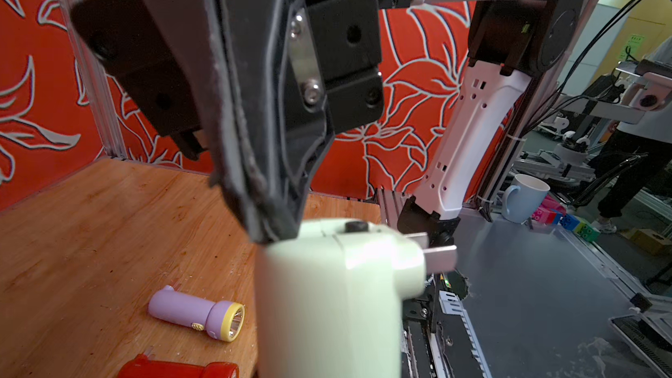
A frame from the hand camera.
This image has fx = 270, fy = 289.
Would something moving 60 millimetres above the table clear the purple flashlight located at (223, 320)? Yep.
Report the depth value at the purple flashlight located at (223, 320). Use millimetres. 347 millimetres.
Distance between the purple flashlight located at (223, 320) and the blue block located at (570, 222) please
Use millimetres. 889 millimetres.
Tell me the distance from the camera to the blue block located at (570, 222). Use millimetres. 741 millimetres.
